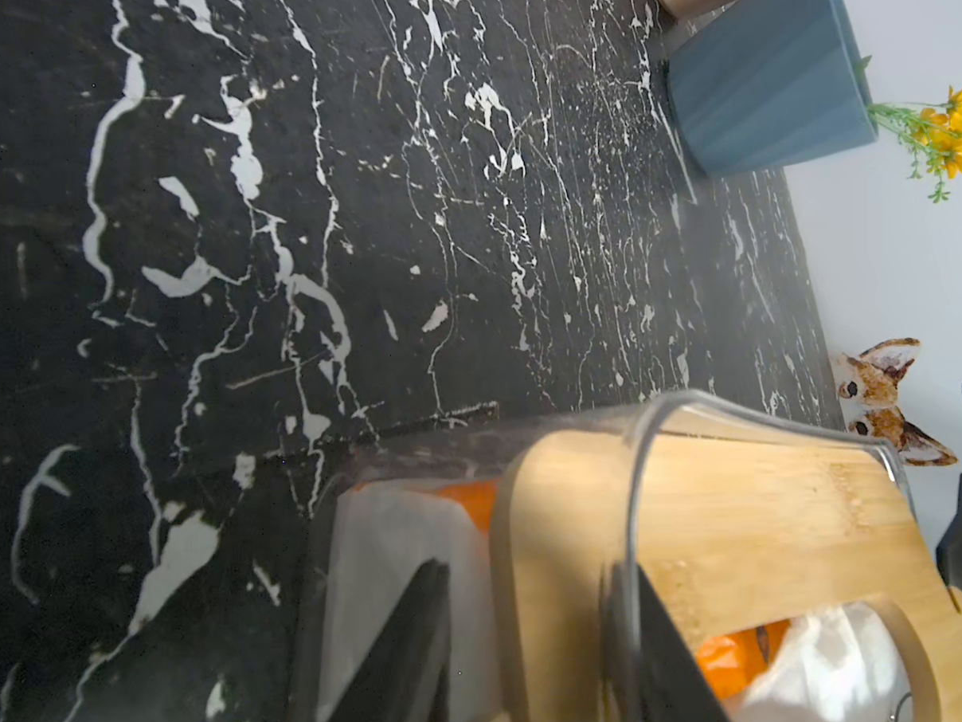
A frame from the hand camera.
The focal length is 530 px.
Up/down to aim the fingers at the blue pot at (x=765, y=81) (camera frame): up
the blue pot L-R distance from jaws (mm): 159 right
